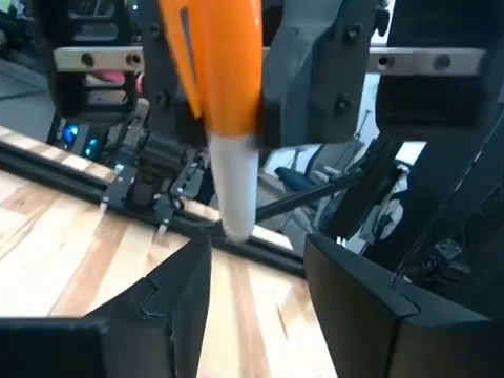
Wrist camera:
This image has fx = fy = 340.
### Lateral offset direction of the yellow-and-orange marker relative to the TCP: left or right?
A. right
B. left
B

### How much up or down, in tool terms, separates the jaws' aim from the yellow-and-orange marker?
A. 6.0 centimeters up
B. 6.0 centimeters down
A

